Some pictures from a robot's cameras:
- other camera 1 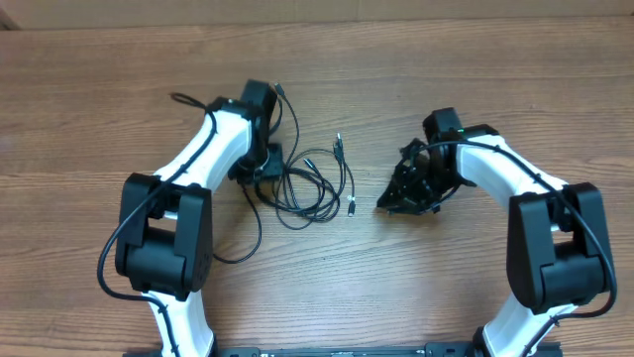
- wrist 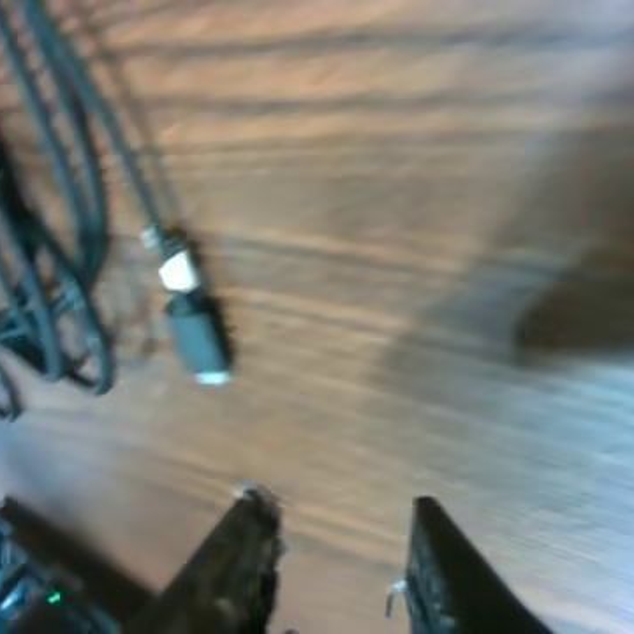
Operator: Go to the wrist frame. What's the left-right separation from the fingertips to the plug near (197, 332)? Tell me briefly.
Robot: 3.9 centimetres left, approximately.
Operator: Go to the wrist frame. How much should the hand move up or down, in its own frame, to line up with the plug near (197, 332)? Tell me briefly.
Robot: About 0.7 centimetres up.
